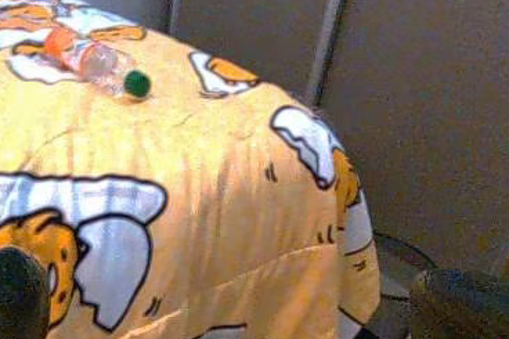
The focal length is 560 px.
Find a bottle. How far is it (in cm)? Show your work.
Pixel: (104, 67)
Endpoints: (90, 80), (107, 45)
Span in the image = sqrt((107 - 90)**2 + (80 - 45)**2) = 39 px
Actual span ~ 5.0 cm
Distance from the camera = focal length * actual span / span in the image = 560 * 5.0 / 39 = 71.8 cm
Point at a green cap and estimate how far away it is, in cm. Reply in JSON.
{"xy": [139, 83], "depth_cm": 64.5}
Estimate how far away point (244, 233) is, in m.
0.646
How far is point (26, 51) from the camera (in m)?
0.739
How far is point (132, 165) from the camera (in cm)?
56.4
